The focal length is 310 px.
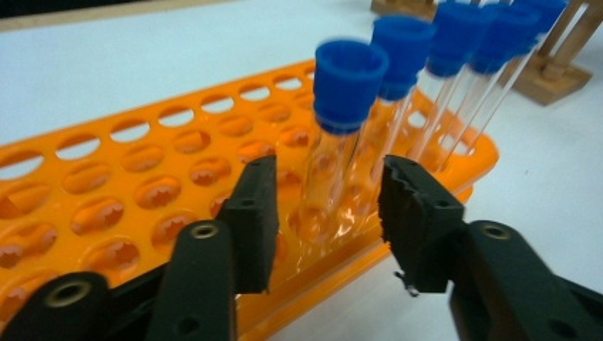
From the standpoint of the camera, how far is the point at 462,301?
67mm

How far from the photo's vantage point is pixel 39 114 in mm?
230

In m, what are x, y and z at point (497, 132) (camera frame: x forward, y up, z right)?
(0.243, 0.030, 0.155)

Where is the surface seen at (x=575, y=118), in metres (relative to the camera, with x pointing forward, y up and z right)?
(0.262, 0.045, 0.234)

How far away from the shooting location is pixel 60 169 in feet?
0.43

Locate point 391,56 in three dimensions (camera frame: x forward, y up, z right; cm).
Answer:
(7.4, 2.8, 2.2)

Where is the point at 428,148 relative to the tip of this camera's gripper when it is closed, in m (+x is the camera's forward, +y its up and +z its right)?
(0.021, 0.017, 0.046)

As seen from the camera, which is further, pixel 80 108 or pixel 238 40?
pixel 238 40

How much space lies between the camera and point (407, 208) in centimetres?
8.0

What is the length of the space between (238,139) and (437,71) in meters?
0.09

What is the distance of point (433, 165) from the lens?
5.63 inches

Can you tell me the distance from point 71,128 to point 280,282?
126 millimetres

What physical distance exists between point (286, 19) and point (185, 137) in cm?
28.0

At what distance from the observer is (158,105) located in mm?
162

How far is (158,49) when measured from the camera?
1.003 ft

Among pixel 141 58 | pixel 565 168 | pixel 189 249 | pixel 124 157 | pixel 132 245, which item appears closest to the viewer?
pixel 189 249

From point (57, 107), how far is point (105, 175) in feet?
0.51

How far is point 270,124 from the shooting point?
0.16m

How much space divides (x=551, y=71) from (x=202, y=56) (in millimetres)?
318

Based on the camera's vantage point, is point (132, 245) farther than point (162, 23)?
No

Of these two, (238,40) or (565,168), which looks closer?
(565,168)

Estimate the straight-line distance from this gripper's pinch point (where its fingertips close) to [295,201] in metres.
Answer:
0.02

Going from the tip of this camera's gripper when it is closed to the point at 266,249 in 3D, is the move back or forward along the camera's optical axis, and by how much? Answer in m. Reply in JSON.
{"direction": "back", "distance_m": 0.034}

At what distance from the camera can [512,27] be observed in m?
0.09

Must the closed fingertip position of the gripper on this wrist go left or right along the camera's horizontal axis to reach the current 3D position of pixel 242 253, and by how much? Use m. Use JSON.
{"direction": "left", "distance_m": 0.024}

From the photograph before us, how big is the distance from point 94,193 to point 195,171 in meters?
0.04

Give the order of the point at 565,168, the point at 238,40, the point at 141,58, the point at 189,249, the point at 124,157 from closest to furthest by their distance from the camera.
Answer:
the point at 189,249
the point at 124,157
the point at 565,168
the point at 141,58
the point at 238,40
